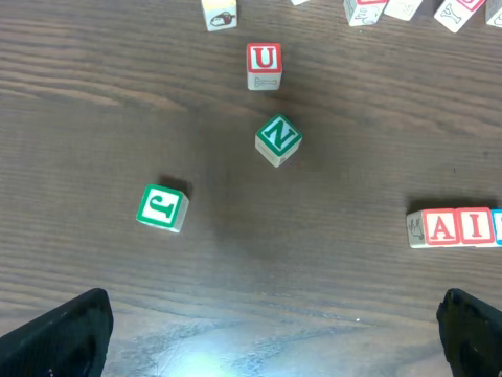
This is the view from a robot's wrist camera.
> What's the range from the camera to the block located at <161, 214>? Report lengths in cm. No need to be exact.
26 centimeters
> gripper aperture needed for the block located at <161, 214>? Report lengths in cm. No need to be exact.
3 centimeters
